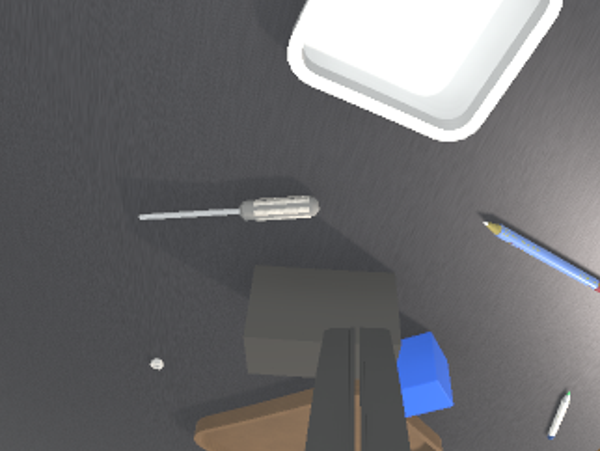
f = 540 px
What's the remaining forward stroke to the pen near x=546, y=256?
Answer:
18.2 cm
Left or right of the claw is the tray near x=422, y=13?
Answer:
Right
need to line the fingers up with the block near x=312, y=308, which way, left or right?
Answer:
Left
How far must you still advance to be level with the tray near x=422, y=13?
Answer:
18.1 cm
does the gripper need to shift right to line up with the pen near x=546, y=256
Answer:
Yes
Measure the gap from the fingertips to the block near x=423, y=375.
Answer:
29.3 cm
